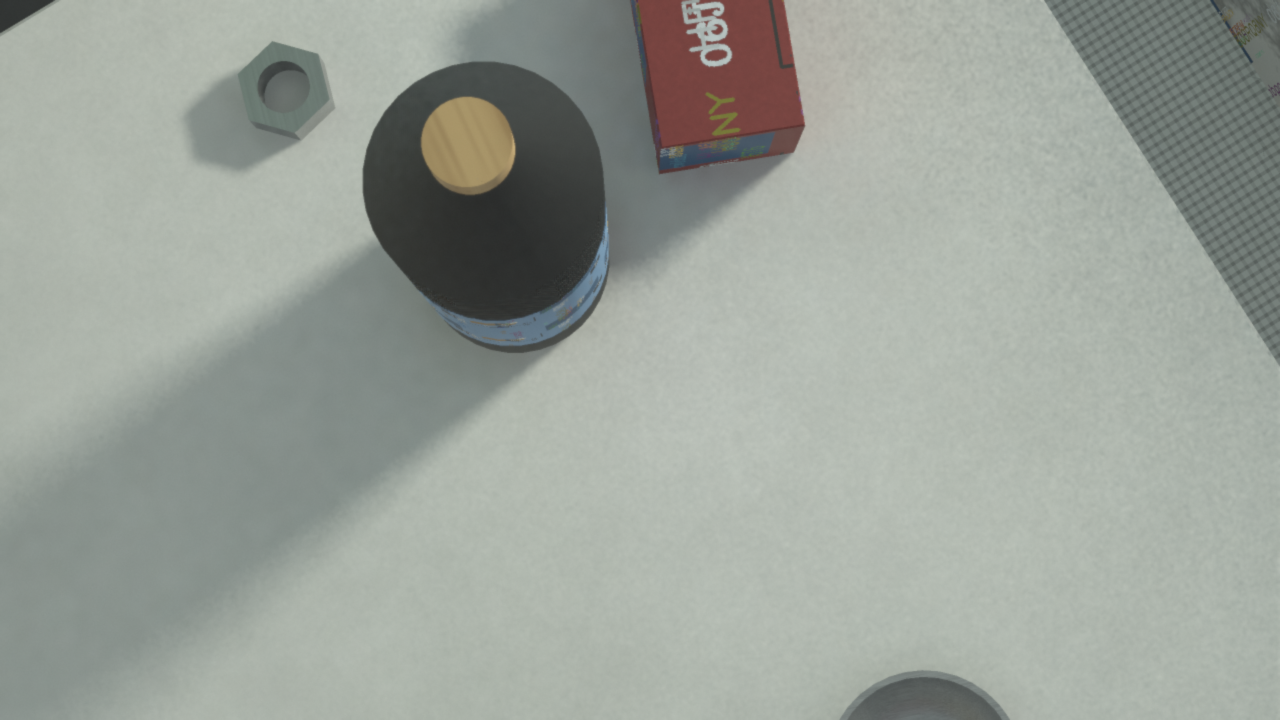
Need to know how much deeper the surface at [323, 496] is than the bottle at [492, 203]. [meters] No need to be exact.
0.27

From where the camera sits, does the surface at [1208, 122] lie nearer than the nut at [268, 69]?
No.

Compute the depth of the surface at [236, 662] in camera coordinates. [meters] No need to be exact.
1.03

